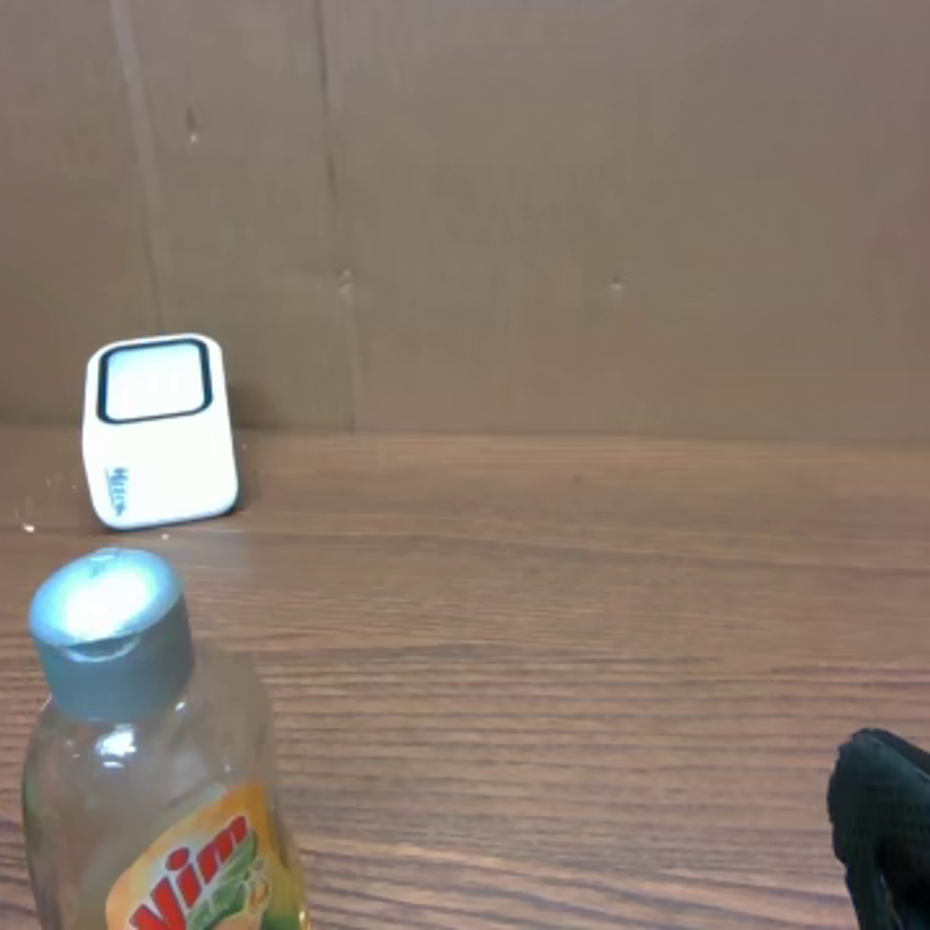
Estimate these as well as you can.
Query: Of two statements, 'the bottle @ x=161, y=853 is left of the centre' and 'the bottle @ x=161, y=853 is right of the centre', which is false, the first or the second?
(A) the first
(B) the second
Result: (B) the second
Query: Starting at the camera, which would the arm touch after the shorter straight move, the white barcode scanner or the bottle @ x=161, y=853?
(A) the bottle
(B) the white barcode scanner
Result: (A) the bottle
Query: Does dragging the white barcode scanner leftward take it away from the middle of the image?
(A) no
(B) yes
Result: (B) yes
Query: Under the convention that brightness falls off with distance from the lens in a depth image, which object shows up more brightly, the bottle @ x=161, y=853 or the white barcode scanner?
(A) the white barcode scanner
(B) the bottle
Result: (B) the bottle
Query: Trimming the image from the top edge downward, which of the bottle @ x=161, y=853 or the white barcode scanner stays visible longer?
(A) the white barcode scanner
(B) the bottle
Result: (B) the bottle
